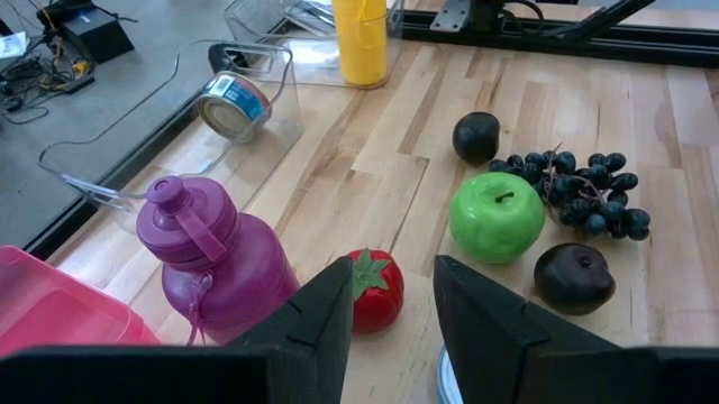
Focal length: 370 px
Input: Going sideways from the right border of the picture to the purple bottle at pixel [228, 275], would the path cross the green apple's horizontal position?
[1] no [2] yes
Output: 2
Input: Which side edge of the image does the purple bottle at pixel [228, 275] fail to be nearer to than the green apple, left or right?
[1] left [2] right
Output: 2
